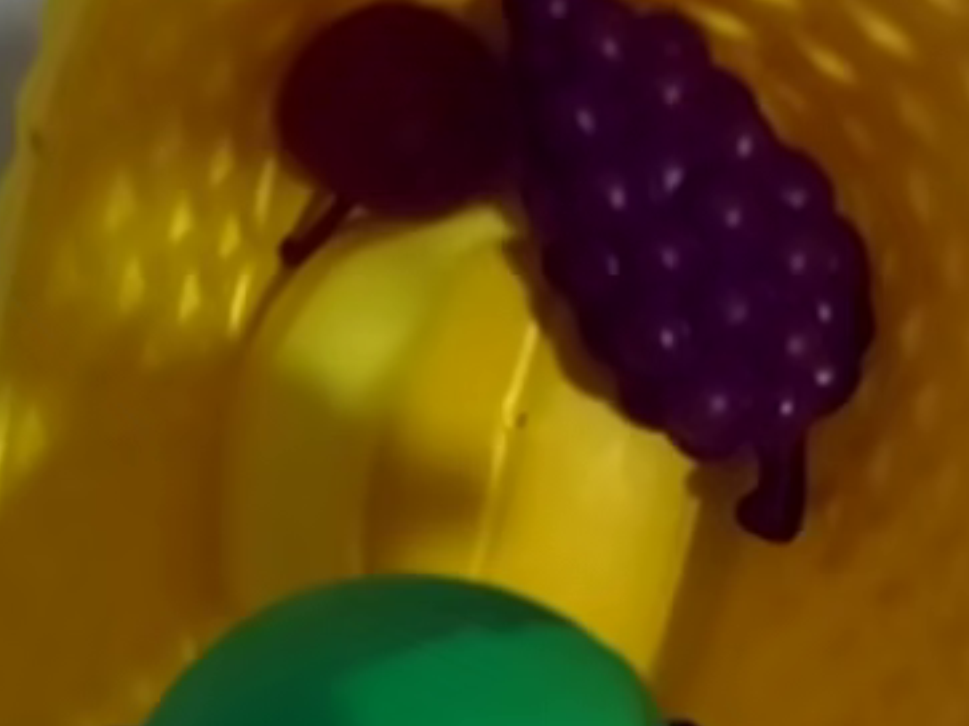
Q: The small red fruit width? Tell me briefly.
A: 2.0 in wide.
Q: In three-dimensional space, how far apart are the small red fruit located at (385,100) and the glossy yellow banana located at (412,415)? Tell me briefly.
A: About 2.8 in, straight-line.
